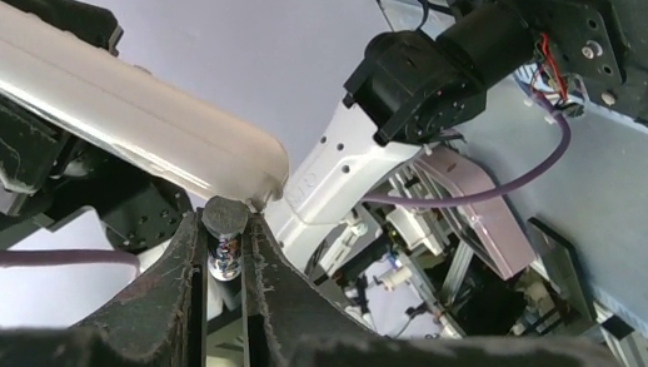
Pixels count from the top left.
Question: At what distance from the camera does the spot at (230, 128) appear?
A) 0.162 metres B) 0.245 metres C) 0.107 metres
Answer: C

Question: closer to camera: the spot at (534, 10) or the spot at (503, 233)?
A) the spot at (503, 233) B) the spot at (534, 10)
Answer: B

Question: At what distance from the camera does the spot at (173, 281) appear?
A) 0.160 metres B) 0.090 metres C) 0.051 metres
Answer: B

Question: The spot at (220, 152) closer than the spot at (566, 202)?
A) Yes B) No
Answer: A

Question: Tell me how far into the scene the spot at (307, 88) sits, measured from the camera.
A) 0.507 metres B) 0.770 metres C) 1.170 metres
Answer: B

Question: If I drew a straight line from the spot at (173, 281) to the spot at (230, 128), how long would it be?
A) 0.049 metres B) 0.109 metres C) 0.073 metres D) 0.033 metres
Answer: D

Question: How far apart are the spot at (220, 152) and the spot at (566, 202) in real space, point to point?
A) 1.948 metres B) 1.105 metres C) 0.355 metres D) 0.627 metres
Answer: D

